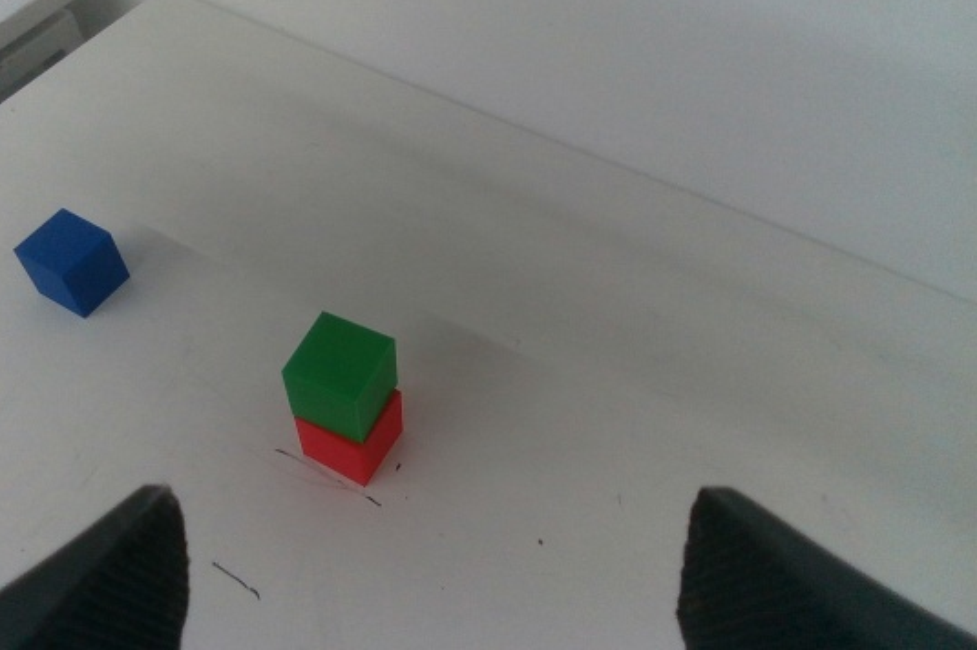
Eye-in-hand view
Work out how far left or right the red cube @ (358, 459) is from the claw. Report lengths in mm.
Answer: 27 left
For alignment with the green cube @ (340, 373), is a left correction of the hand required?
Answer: yes
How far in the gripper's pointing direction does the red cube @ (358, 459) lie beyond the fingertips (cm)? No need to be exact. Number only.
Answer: 35
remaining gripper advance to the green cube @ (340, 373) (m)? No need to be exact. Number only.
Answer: 0.33
